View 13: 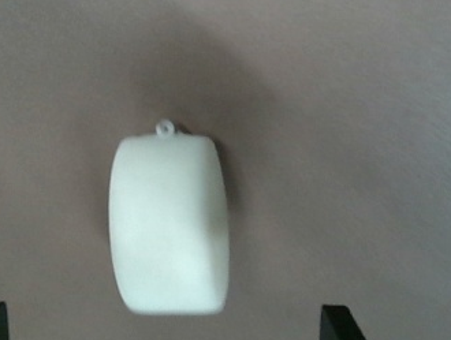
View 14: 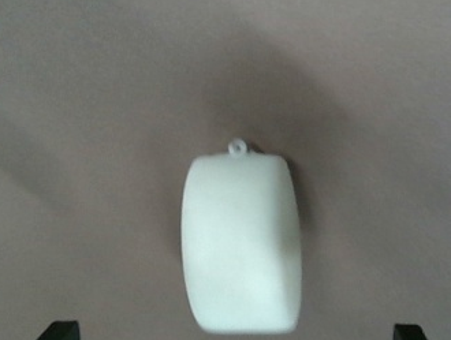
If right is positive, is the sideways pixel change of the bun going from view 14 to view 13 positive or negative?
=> Negative.
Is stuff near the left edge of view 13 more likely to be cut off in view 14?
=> No.
